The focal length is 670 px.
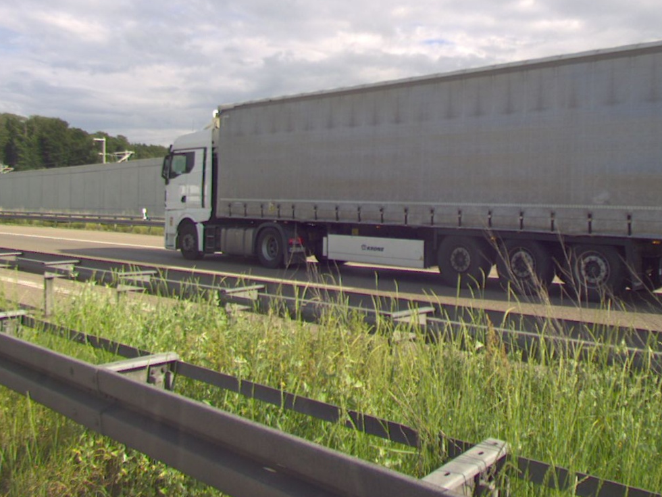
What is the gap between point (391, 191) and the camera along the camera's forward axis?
13.3m

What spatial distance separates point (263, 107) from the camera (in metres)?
16.7

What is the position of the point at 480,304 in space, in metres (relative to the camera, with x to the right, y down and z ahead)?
(2.35, 0.85, 10.52)

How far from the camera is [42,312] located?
9.71 meters

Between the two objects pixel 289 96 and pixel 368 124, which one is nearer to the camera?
pixel 368 124

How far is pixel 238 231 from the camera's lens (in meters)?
17.5

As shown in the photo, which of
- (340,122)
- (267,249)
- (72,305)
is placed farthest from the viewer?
(267,249)

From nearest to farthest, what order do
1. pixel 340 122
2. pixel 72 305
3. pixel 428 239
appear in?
pixel 72 305 → pixel 428 239 → pixel 340 122

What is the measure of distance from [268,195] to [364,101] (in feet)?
14.3

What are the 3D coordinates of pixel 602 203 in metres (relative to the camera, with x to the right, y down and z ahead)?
(4.28, -0.67, 10.29)

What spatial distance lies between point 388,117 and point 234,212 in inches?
219

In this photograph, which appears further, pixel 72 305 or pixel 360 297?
pixel 360 297

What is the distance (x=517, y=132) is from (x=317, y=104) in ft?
17.1

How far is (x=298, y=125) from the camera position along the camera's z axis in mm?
15421

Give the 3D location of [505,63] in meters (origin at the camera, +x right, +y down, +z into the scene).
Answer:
(3.06, -3.14, 11.38)

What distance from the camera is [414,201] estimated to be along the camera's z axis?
42.5 feet

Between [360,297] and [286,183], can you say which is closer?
[360,297]

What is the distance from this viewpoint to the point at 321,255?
15.1 meters

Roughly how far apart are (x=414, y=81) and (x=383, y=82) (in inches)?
32.1

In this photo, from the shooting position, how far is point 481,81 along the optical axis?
38.8ft

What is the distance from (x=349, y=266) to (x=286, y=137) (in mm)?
3497

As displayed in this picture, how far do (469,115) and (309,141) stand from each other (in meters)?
4.31

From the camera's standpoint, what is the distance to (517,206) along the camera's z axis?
11341 mm
